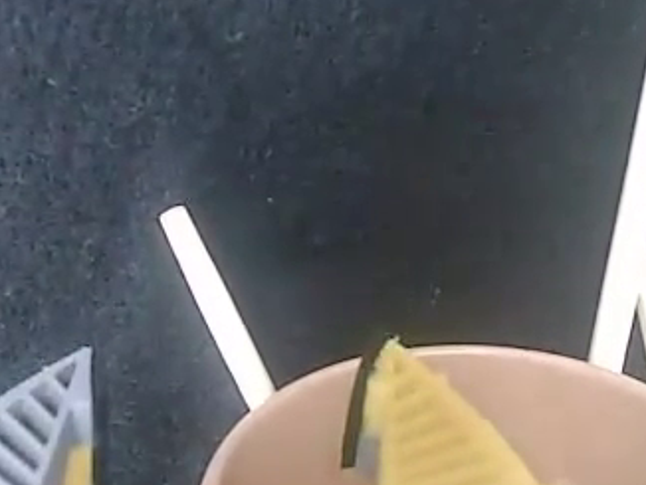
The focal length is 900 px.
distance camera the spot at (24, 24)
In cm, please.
The camera is 14.0 cm from the spot at (24, 24).
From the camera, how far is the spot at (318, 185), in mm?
About 154 mm.
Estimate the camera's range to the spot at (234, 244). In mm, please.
Somewhere near 156 mm.
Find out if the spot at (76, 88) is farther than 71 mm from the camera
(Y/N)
Y
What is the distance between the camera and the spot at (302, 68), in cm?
That's 14.8 cm.
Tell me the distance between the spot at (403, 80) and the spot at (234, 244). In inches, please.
It comes to 1.5 in.
